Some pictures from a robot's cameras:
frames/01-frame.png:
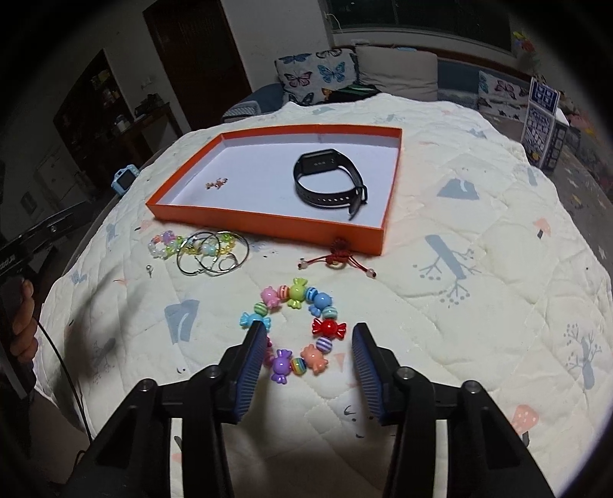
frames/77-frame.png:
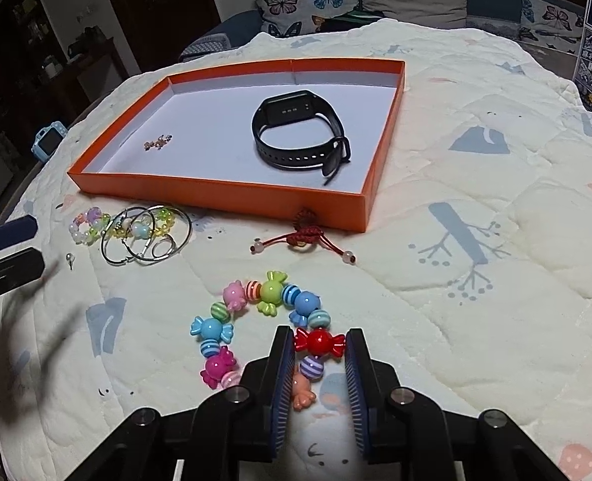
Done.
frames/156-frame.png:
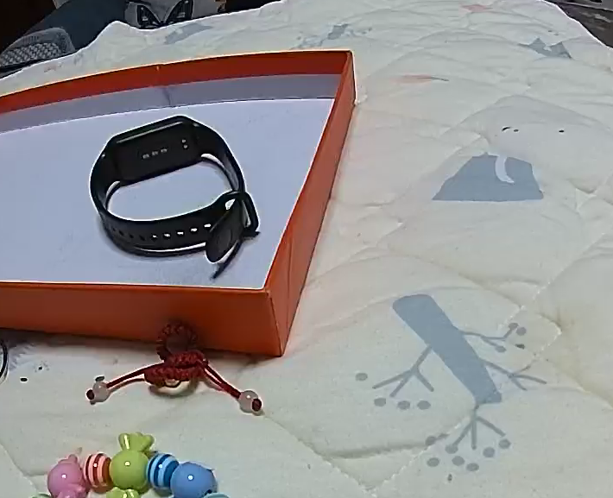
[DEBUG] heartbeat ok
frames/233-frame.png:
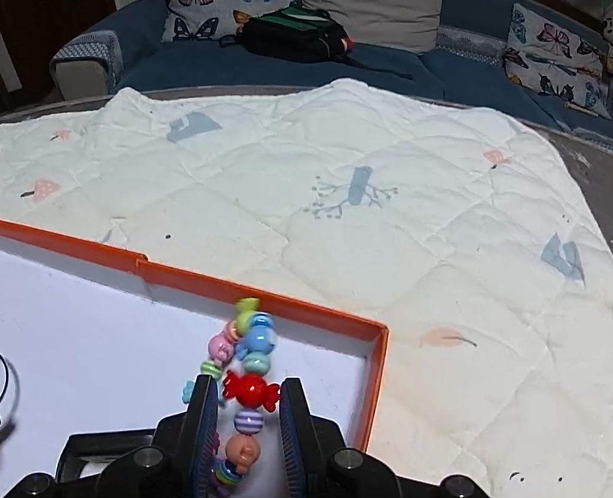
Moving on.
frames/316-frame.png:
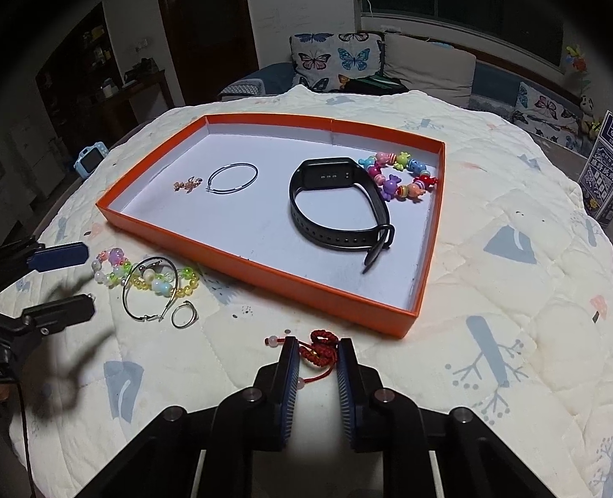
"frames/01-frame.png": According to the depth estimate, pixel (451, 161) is 0.226 m from the camera.
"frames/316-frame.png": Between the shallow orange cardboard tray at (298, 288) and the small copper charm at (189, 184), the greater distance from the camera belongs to the small copper charm.
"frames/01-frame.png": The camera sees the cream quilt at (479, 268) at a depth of 0.142 m.
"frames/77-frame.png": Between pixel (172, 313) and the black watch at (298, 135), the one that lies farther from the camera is the black watch at (298, 135).
